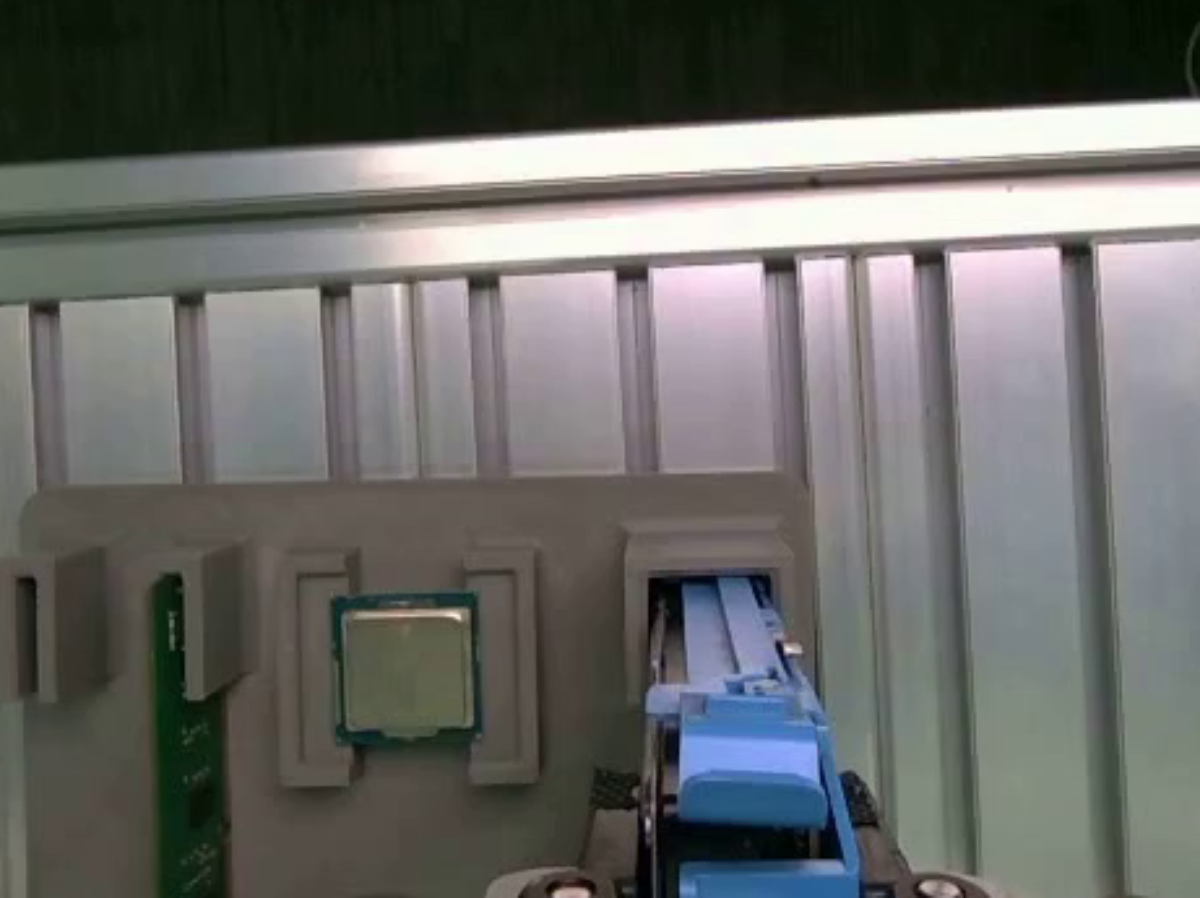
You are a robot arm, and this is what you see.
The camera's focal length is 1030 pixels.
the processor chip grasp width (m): 0.035
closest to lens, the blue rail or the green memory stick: blue rail
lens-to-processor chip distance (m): 0.254
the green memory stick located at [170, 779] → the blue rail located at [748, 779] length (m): 0.186
